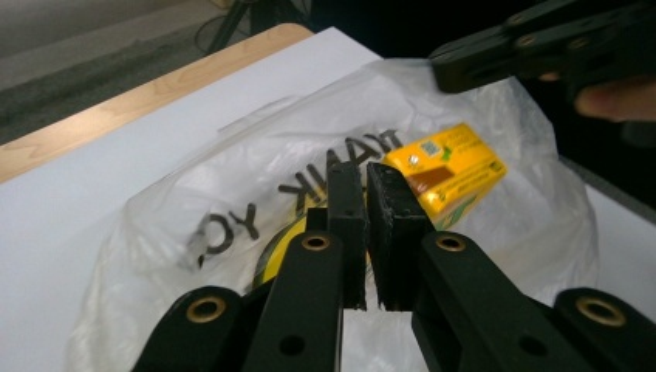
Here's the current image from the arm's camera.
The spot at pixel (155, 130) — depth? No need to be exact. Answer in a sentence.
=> The camera is separated from the spot at pixel (155, 130) by 29 centimeters.
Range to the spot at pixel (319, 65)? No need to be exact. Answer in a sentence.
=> The distance between the lens and the spot at pixel (319, 65) is 39 centimeters.
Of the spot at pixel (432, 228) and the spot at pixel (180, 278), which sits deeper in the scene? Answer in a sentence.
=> From the camera's viewpoint, the farther of the spot at pixel (432, 228) and the spot at pixel (180, 278) is the spot at pixel (180, 278).
